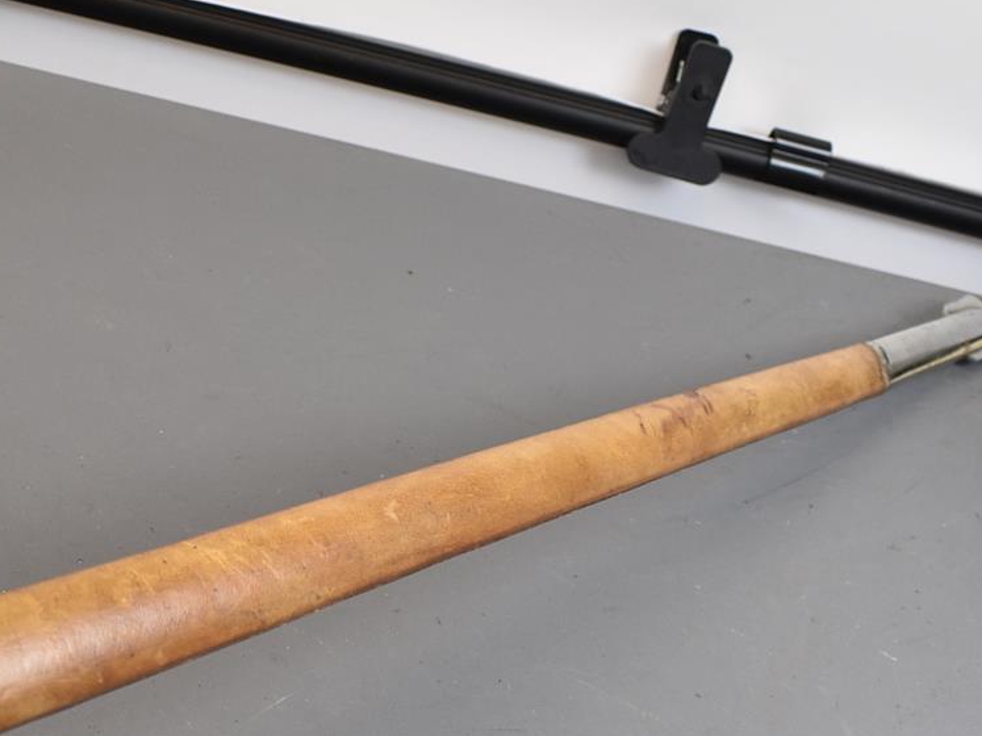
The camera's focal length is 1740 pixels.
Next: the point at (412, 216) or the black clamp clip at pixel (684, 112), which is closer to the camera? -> The point at (412, 216).
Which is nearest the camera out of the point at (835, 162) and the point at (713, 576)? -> The point at (713, 576).
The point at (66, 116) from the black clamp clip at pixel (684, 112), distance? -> 35.8 centimetres.
